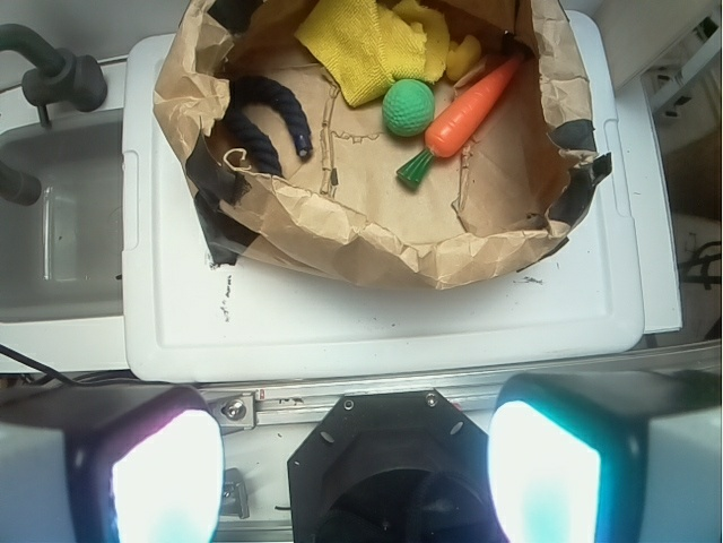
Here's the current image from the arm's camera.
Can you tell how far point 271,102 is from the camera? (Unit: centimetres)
28 centimetres from the camera.
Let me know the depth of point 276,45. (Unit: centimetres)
Roughly 29 centimetres.
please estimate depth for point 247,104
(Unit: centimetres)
The camera is 29 centimetres from point 247,104.
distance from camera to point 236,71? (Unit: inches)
11 inches from the camera.
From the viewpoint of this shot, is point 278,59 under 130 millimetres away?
no
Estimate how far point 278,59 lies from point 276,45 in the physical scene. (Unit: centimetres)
Best guess: 1 centimetre.
